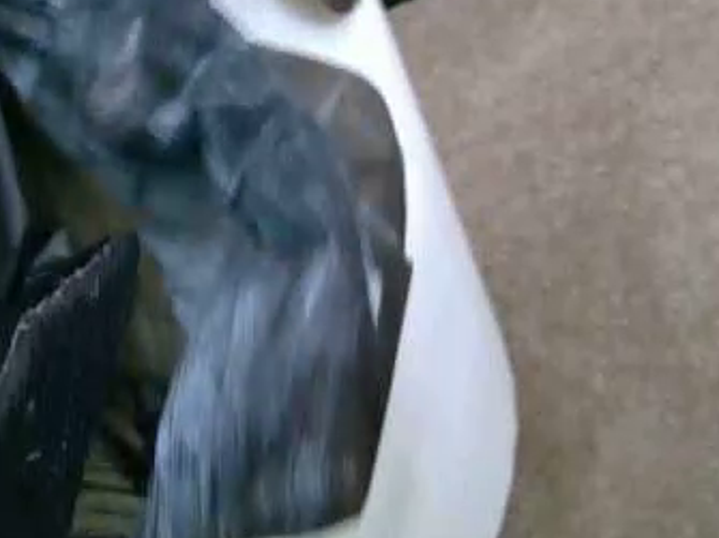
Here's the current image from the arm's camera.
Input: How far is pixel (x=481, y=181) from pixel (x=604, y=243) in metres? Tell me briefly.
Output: About 0.094 m.
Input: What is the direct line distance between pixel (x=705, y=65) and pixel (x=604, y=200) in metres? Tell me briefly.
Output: Straight line: 0.087 m.
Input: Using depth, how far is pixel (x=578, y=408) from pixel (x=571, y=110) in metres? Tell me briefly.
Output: Just about 0.161 m.
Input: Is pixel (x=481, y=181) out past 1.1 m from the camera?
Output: No.
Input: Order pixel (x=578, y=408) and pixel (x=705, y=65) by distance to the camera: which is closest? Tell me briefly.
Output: Pretty sure it's pixel (x=578, y=408).
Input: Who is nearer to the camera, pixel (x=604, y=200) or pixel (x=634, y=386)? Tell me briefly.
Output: Pixel (x=634, y=386) is closer.
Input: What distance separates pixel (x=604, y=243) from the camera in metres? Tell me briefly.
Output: The camera is 0.390 m from pixel (x=604, y=243).
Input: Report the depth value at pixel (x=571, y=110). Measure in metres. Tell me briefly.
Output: Depth: 0.446 m.
